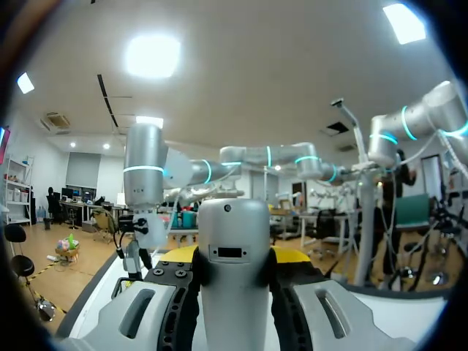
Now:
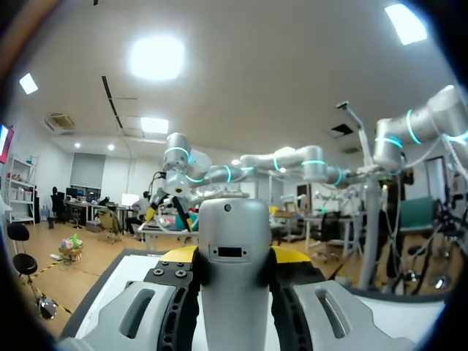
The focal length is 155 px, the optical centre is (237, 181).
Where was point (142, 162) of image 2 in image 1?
hidden
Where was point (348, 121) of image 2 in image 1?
[343, 119]
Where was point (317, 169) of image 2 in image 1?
[311, 165]
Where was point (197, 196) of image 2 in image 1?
[191, 194]
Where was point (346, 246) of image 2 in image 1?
[341, 243]
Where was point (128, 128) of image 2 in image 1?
[123, 127]
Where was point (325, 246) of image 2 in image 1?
[321, 244]
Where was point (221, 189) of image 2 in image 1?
[216, 186]
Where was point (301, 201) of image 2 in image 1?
[296, 199]
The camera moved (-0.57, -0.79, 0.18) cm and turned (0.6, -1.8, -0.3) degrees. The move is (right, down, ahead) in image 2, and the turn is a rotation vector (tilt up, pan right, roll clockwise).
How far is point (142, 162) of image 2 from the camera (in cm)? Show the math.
Same point in image 1: hidden, so can't triangulate
Depth by eye ≈ 425.1 cm
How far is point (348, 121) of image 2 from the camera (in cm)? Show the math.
Same point in image 1: (343, 119)
Lens distortion: too large to triangulate
Depth by eye ≈ 235.4 cm
